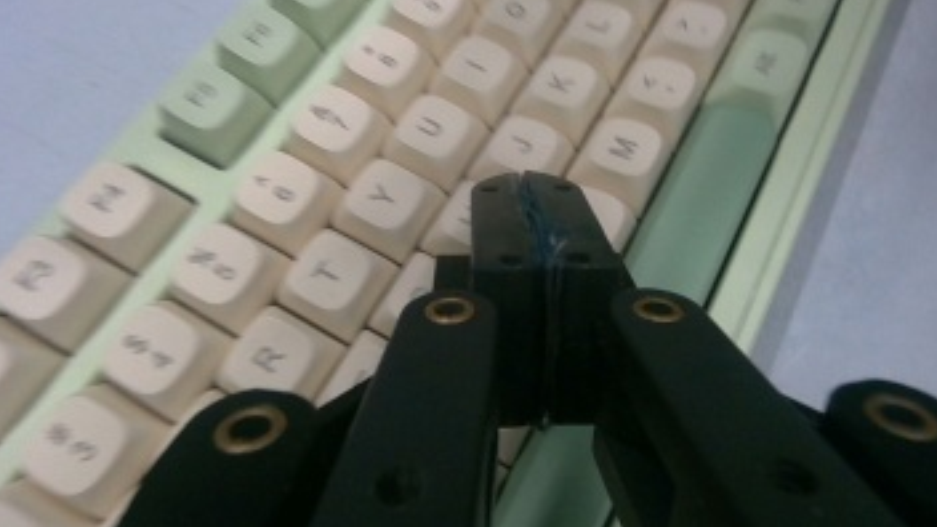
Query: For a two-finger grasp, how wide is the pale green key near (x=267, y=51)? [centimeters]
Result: 1.8 centimeters.
